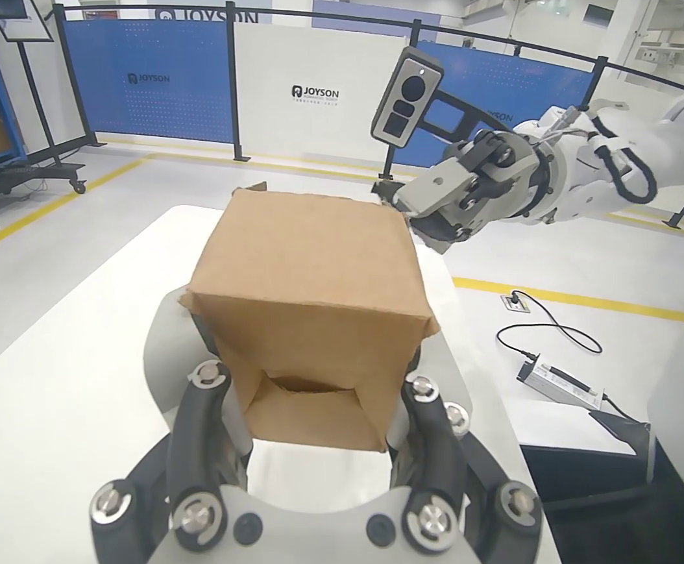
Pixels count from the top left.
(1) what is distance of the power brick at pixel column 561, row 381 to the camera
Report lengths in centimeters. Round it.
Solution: ~116 centimeters
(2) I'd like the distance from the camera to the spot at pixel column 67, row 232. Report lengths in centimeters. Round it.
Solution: ~164 centimeters
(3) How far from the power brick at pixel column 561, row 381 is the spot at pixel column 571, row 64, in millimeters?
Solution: ~2756 millimeters
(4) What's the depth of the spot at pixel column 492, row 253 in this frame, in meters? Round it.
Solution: ~2.14 meters
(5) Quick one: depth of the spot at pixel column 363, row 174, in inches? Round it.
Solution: ~122 inches
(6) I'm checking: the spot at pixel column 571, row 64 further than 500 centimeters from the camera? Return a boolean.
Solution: false
